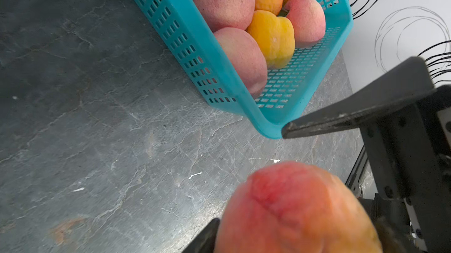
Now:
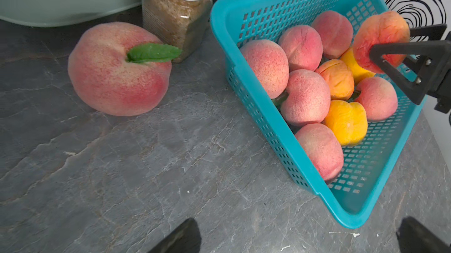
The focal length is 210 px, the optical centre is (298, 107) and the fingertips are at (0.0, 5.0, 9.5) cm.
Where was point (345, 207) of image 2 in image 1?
[268, 118]
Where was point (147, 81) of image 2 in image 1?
out of view
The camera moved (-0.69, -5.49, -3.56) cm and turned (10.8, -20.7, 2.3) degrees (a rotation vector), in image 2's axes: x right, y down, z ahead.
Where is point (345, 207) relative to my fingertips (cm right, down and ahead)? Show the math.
Same point in image 1: (268, 118)
Lens distortion: small, but non-square pixels can throw off triangulation
Depth ~ 23.7 cm
Right of the camera ~ 5.3 cm
Down from the camera ~ 10.5 cm
Offset = (right, down, depth) - fingertips = (5.3, 10.5, 23.7) - (0.0, 5.0, 9.5) = (5.3, 5.5, 14.2) cm
Would closing now pinch that exact spot? no
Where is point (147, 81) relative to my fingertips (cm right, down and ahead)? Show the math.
Same point in image 1: out of view, so can't triangulate
Depth ~ 18.5 cm
Right of the camera = (x - centre x) * depth / focal length = (147 - 298) * 18.5 / 210 = -13.3 cm
Down from the camera = (y - centre y) * depth / focal length = (81 - 107) * 18.5 / 210 = -2.3 cm
Offset = (right, down, depth) - fingertips = (-13.3, -2.3, 18.5) - (0.0, 5.0, 9.5) = (-13.3, -7.3, 9.0) cm
Would closing now pinch that exact spot? no
